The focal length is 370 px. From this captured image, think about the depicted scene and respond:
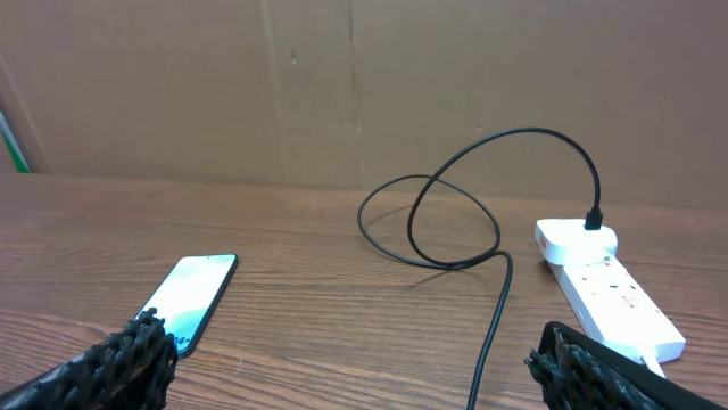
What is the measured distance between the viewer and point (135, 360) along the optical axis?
7.8 cm

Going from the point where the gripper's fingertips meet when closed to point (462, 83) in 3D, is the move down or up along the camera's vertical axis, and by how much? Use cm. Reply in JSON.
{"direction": "up", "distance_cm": 21.0}

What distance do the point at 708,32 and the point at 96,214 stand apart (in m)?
0.91

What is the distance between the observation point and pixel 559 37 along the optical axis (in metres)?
0.48

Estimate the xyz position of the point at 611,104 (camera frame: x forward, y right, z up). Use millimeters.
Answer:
(501, 343, 136)

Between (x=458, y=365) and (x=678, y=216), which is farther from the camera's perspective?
(x=678, y=216)

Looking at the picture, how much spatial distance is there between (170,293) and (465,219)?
39.0 cm

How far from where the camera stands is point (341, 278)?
0.42 m

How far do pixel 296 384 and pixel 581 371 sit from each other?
26.5 centimetres

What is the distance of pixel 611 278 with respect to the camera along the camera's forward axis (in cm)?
35.3

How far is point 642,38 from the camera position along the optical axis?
1.512 ft

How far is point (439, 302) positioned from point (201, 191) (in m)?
0.50

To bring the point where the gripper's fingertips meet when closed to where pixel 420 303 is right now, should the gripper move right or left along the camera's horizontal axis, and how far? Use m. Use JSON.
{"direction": "right", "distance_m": 0.061}

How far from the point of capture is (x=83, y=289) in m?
0.43

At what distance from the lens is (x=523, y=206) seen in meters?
0.56

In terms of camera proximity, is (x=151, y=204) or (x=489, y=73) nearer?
(x=489, y=73)

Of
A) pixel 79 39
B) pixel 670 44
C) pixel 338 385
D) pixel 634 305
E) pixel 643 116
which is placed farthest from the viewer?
pixel 79 39

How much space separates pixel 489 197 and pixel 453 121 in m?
0.14

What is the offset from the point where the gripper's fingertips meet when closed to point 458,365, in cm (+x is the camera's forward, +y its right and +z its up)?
(21.1, 8.2, -9.9)

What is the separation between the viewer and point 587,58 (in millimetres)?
485

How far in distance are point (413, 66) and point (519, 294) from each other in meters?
0.35

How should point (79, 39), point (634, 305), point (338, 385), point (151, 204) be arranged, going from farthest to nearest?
point (79, 39)
point (151, 204)
point (634, 305)
point (338, 385)

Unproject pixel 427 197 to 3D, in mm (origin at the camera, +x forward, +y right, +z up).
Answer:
(606, 109, 10)

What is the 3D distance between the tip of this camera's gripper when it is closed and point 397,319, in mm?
277

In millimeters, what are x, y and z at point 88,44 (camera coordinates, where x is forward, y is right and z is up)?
(697, -519, 301)

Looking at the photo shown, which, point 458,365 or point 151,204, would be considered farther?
point 151,204

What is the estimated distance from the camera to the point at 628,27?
0.46 m
